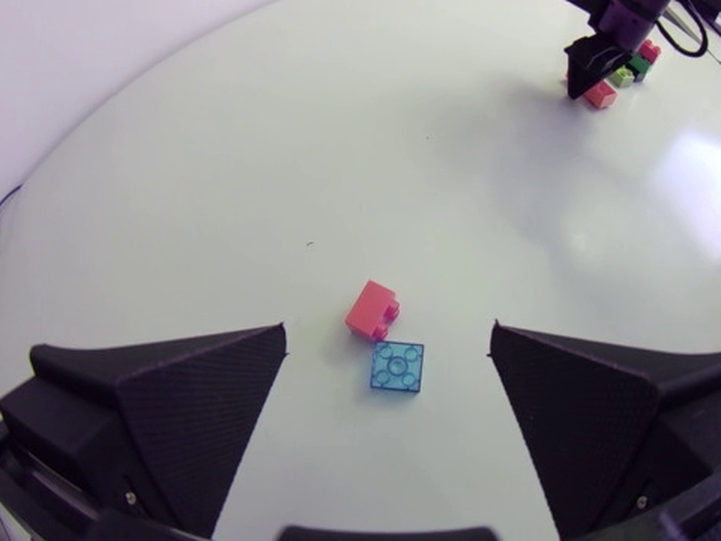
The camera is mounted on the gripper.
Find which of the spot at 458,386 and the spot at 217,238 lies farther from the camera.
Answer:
It would be the spot at 217,238.
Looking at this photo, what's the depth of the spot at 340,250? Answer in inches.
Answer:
Looks like 10.3 in.
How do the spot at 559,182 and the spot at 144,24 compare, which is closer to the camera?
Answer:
The spot at 559,182 is in front.
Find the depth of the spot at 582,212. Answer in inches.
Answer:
Depth: 9.8 in.
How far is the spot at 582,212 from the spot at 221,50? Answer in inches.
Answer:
About 20.6 in.
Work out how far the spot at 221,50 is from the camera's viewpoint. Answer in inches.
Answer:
Looks like 16.2 in.
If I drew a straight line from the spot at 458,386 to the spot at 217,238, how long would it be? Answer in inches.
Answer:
Close to 8.9 in.
